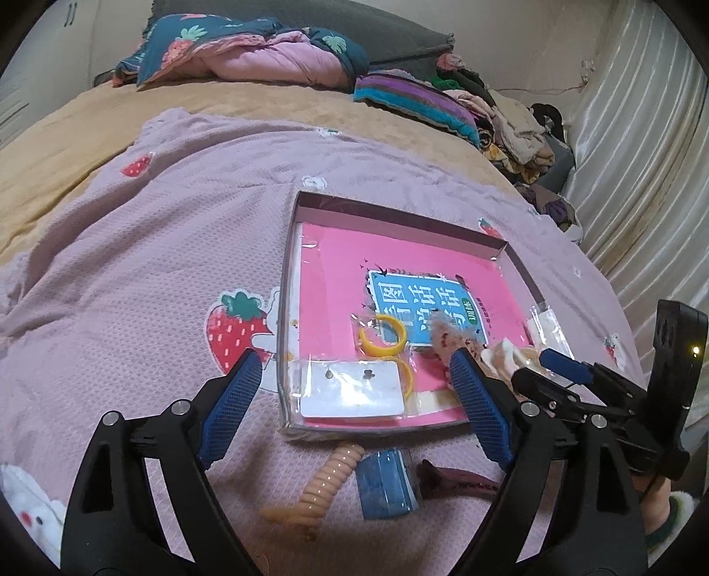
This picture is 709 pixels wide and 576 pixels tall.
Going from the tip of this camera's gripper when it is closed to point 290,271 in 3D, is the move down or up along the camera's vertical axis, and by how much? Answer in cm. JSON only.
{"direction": "up", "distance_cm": 4.4}

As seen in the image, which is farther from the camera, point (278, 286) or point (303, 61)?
point (303, 61)

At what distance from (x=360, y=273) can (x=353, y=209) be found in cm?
7.7

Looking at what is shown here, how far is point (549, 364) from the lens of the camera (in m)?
0.199

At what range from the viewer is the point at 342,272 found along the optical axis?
25.9 centimetres

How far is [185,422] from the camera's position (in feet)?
0.202

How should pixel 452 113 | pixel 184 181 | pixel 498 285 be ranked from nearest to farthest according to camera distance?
1. pixel 184 181
2. pixel 498 285
3. pixel 452 113

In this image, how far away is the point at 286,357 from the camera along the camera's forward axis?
17.5 centimetres

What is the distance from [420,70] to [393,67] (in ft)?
0.666

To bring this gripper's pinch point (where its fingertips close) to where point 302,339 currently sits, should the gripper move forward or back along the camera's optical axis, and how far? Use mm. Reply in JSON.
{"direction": "forward", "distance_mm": 69}

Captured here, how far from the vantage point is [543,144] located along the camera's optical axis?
1.352 m

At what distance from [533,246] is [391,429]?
1.605ft

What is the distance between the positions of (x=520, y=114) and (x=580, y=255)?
4.661ft

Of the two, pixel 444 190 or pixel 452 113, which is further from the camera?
pixel 452 113

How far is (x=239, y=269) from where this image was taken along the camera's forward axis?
0.718 feet

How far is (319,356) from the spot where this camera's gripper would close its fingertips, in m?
0.071

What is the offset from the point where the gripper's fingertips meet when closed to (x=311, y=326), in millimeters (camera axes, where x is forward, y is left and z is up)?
(79, 33, 0)

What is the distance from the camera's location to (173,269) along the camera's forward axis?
19.1 cm

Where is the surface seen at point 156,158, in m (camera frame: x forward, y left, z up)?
(0.259, 0.256, 0.161)

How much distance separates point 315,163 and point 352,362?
315 mm

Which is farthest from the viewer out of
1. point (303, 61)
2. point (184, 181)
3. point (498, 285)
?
point (303, 61)

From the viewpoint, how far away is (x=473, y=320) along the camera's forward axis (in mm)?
267

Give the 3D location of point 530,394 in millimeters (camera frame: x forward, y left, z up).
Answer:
(146, -120, -76)

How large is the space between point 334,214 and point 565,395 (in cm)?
27.2

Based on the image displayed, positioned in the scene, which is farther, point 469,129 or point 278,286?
point 469,129

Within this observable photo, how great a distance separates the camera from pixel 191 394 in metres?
0.142

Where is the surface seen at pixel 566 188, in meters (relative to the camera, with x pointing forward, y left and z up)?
(1.432, -1.530, 0.672)
